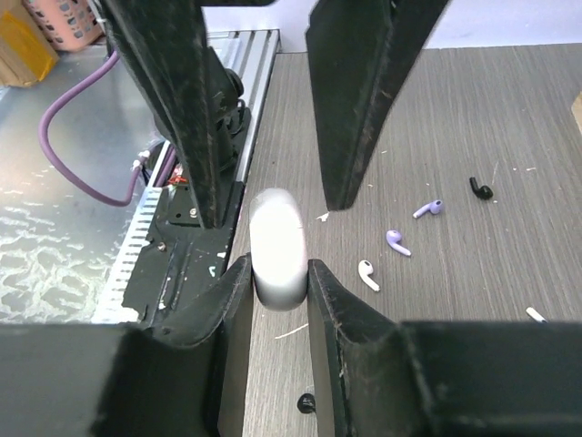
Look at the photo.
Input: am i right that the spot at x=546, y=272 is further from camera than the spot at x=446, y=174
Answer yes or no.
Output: No
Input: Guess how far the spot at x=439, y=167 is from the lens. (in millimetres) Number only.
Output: 423
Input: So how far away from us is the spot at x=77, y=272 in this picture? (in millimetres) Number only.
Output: 400
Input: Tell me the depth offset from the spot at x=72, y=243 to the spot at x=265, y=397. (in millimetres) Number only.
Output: -113
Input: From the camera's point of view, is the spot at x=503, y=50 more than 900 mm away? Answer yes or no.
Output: No
